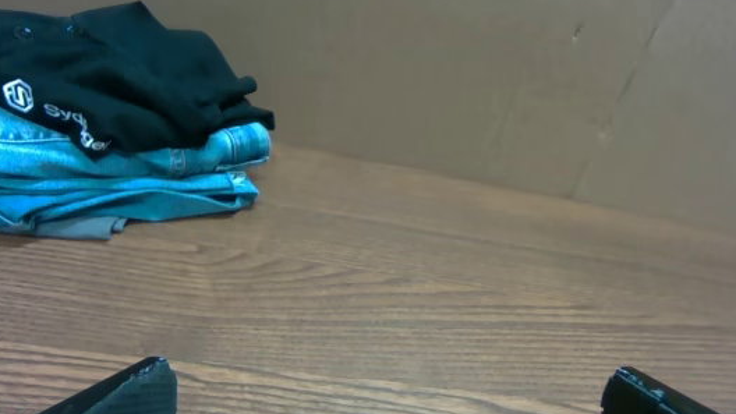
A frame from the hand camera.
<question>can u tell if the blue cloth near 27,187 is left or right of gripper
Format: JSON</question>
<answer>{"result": "left"}</answer>
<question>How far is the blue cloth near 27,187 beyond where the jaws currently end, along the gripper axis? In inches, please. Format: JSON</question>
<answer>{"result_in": 8.9}</answer>
